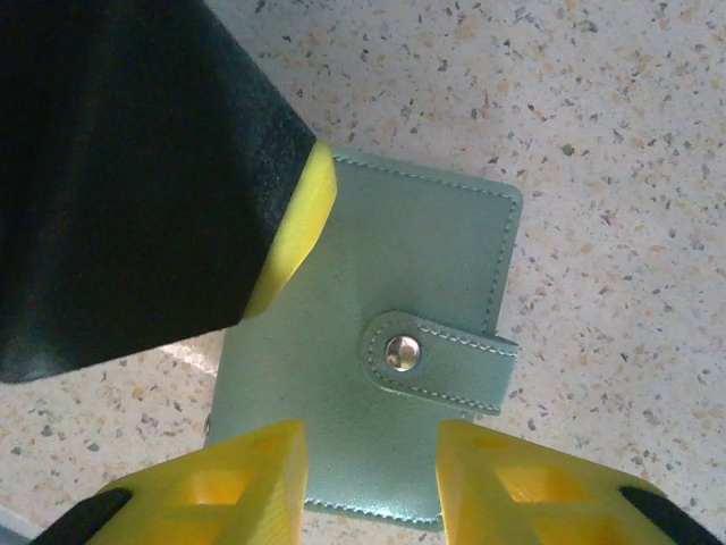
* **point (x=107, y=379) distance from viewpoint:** 14.6 cm.
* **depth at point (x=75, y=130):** 5.2 cm.
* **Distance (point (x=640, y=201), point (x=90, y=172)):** 14.5 cm.
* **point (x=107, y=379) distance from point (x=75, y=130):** 11.9 cm.
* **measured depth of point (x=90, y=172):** 5.4 cm.
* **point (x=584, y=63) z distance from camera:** 13.4 cm.
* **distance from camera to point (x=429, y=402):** 13.2 cm.
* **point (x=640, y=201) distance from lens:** 13.6 cm.
